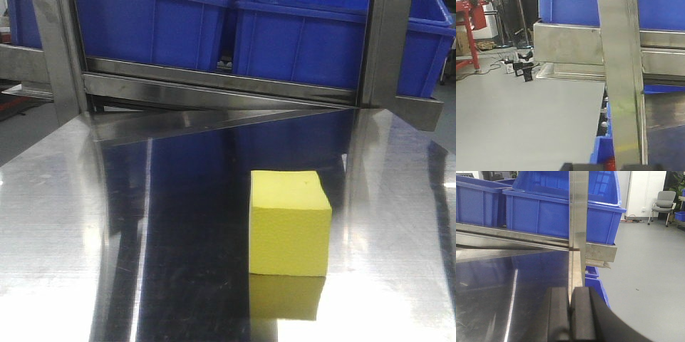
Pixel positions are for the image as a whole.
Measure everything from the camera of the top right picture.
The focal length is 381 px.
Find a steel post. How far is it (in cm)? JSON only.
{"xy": [620, 50], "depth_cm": 62.4}
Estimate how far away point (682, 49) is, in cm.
66.0
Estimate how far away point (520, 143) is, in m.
2.15
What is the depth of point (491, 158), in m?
1.98
